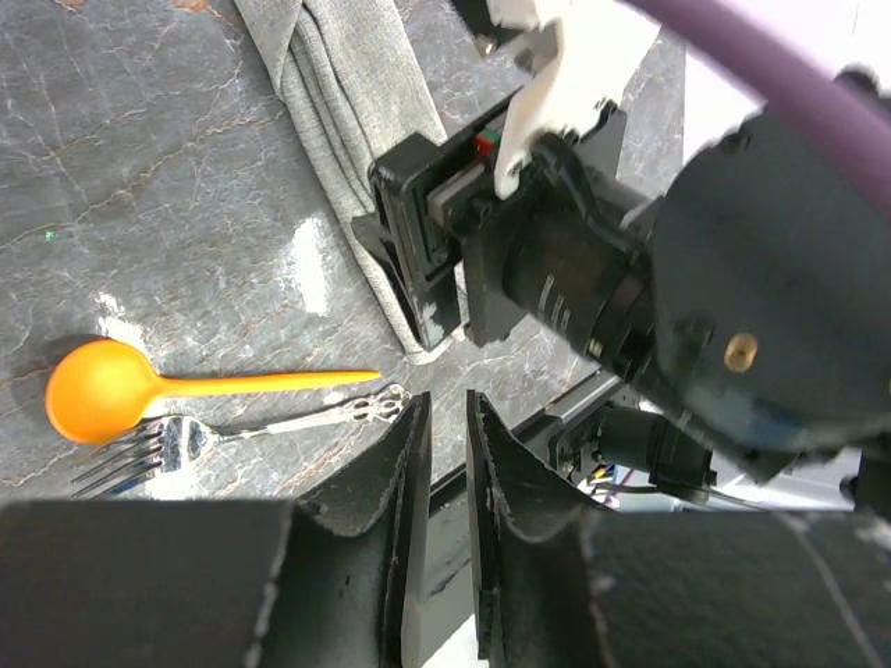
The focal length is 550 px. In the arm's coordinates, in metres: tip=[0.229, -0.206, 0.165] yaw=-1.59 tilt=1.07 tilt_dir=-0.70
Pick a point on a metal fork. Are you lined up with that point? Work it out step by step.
Metal fork: at (164, 444)
Where the gripper would land, going straight down: (194, 347)
Gap right in the picture ≈ -0.016 m
Gap up in the picture ≈ -0.043 m
Picture right, in the arm's axes = (cos(yaw), sin(yaw)) = (cos(-1.59), sin(-1.59)) = (-0.019, -1.000)
Picture up, in the arm's axes = (-sin(yaw), cos(yaw)) = (1.000, -0.019)
Move = gap right · picture right + gap up · picture up = -0.016 · (-0.019, -1.000) + (-0.043) · (1.000, -0.019) = (-0.043, 0.017) m
New position = tip + move = (0.229, -0.206) + (-0.043, 0.017) = (0.186, -0.189) m
Length of the move = √((-0.043)² + 0.017²) = 0.046 m
Lined up (within 0.02 m)? 0.046 ≥ 0.02, so no
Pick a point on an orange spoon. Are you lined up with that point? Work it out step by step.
Orange spoon: at (103, 386)
Where the gripper would land, going straight down: (194, 347)
Gap right in the picture ≈ -0.042 m
Gap up in the picture ≈ -0.010 m
Picture right, in the arm's axes = (cos(yaw), sin(yaw)) = (cos(-1.59), sin(-1.59)) = (-0.019, -1.000)
Picture up, in the arm's axes = (-sin(yaw), cos(yaw)) = (1.000, -0.019)
Move = gap right · picture right + gap up · picture up = -0.042 · (-0.019, -1.000) + (-0.010) · (1.000, -0.019) = (-0.009, 0.042) m
New position = tip + move = (0.229, -0.206) + (-0.009, 0.042) = (0.220, -0.164) m
Length of the move = √((-0.009)² + 0.042²) = 0.043 m
Lined up (within 0.02 m)? 0.043 ≥ 0.02, so no
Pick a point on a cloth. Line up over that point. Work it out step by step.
Cloth: at (338, 56)
Where the gripper would land, going straight down: (194, 347)
Gap right in the picture ≈ 0.067 m
Gap up in the picture ≈ 0.138 m
Picture right, in the arm's axes = (cos(yaw), sin(yaw)) = (cos(-1.59), sin(-1.59)) = (-0.019, -1.000)
Picture up, in the arm's axes = (-sin(yaw), cos(yaw)) = (1.000, -0.019)
Move = gap right · picture right + gap up · picture up = 0.067 · (-0.019, -1.000) + 0.138 · (1.000, -0.019) = (0.137, -0.070) m
New position = tip + move = (0.229, -0.206) + (0.137, -0.070) = (0.366, -0.276) m
Length of the move = √(0.137² + (-0.070)²) = 0.154 m
Lined up already (within 0.02 m)? 0.154 ≥ 0.02, so no
